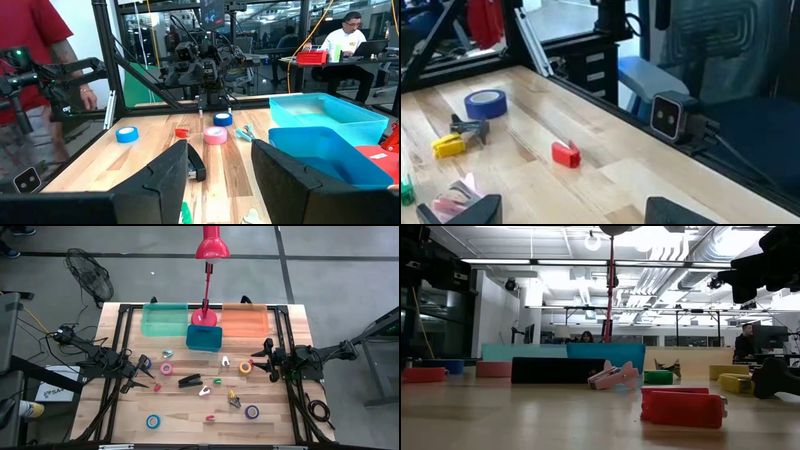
Relative to the camera, is the spot at column 692, row 53 farther off than the spot at column 724, row 205? Answer: Yes
Relative to the camera, is the spot at column 775, row 137 farther off than the spot at column 573, row 65? Answer: Yes
Relative to the camera, is the spot at column 412, row 218 farther off than the spot at column 717, row 43? Answer: No
distance camera the spot at column 694, row 36
A rough figure will do. Reply in plain English. Answer: From the viewpoint of this photo, the spot at column 694, row 36 is 1268mm away.
